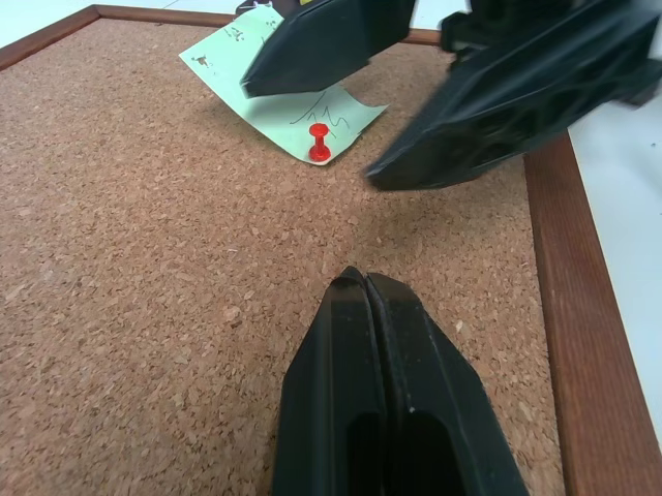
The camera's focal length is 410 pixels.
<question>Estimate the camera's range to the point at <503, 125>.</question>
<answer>Somewhere near 9.0 cm.</answer>
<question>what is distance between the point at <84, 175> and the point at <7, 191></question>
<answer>My estimate is 2.5 cm.</answer>
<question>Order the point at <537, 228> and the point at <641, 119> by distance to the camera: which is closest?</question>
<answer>the point at <537, 228></answer>
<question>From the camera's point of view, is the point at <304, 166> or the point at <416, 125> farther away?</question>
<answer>I think the point at <304, 166>.</answer>
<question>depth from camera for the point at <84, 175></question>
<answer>Somewhere near 14.8 cm.</answer>
